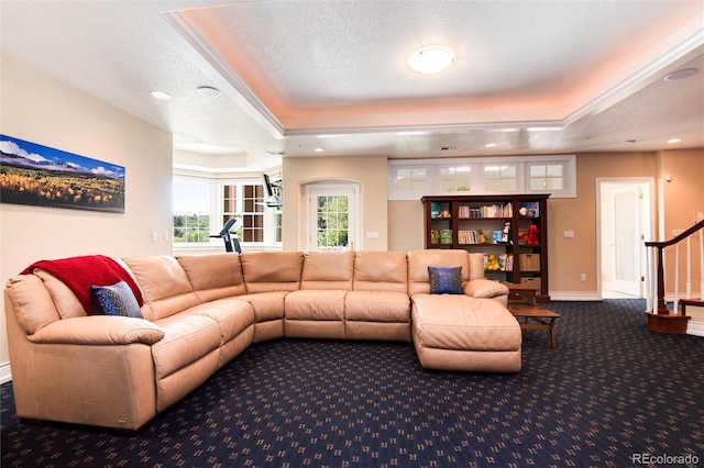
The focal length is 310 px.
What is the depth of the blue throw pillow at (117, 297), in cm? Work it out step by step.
Opposite edges: (90, 296), (137, 300)
Physical span ~ 31.9 cm
Span in pixels = sqrt((137 - 90)**2 + (300 - 296)**2) = 47 px
Distance = focal length * physical span / span in pixels = 310 * 31.9 / 47 = 210.4 cm
